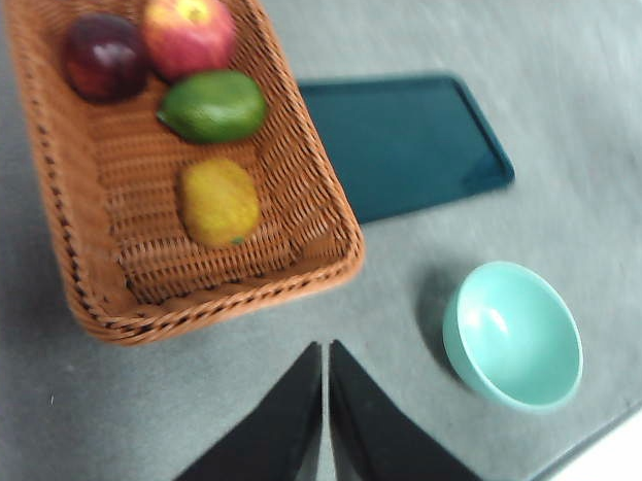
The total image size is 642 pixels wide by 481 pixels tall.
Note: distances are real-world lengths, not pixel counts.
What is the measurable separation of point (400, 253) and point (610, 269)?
271 mm

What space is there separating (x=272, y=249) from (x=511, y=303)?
8.96 inches

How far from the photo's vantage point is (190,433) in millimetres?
311

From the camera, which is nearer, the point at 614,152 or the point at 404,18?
the point at 404,18

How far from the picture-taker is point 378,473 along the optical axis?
0.224 ft

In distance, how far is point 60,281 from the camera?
1.055 ft

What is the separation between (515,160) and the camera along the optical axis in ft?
1.81

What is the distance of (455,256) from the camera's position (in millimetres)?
458

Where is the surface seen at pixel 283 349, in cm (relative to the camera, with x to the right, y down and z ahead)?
(-2.8, 8.3, 35.6)

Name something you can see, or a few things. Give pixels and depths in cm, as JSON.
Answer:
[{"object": "green fruit", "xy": [212, 106], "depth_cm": 35.8}, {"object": "plate", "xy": [401, 144], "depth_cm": 48.9}, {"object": "yellow fruit", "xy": [217, 201], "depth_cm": 33.0}, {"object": "dark plum", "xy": [104, 58], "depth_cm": 33.7}, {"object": "red apple", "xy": [189, 35], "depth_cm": 36.3}]

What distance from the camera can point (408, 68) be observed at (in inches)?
21.71

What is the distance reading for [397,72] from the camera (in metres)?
0.54

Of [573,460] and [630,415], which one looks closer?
[573,460]

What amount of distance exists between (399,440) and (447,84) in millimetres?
549

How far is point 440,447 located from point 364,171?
393 millimetres

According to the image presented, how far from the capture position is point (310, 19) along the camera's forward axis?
1.726 ft

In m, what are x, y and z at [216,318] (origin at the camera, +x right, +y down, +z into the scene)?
(-0.064, 0.048, 0.288)

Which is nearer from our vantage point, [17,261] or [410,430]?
[410,430]
